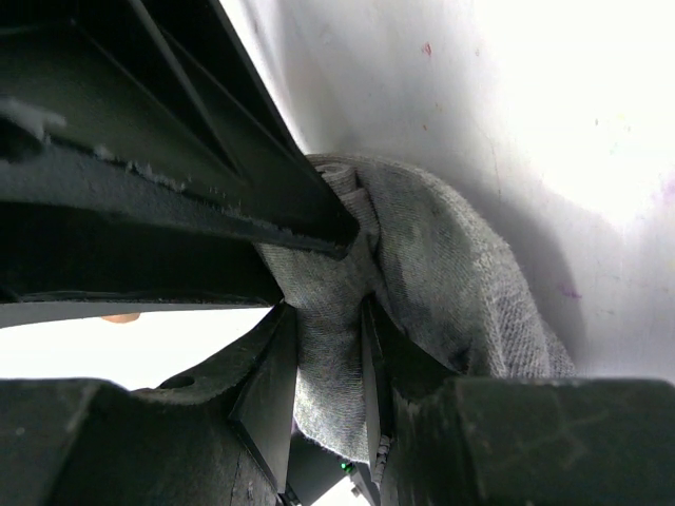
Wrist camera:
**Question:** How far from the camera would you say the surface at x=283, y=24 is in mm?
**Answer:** 126

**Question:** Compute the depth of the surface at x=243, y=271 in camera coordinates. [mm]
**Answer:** 130

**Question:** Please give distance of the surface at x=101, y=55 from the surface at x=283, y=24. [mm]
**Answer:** 64

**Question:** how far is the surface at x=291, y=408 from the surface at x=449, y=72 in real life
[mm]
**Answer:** 92

